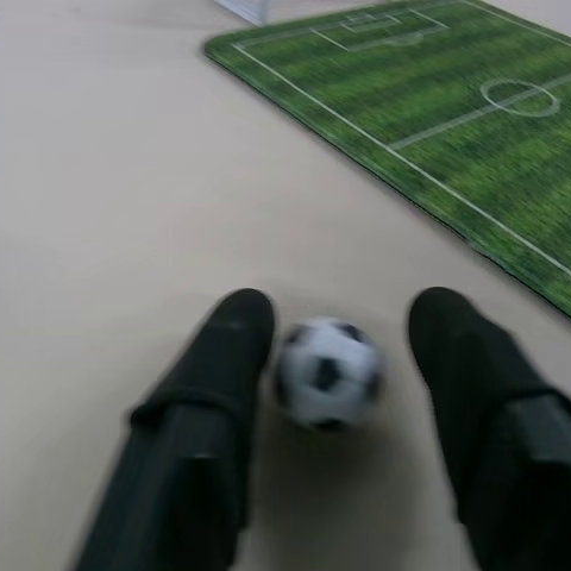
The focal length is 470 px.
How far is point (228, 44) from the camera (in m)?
0.229
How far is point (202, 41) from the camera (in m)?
0.232
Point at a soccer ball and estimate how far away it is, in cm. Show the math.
Position in the image: (328, 380)
Edges: (316, 427), (342, 321)
Span in the image = √((342 − 316)² + (427 − 321)²) = 109 px
True span ≈ 2.4 cm
Distance = focal length × true span ÷ span in the image = 470 × 2.4 ÷ 109 = 10.3 cm
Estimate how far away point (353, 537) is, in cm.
8.2
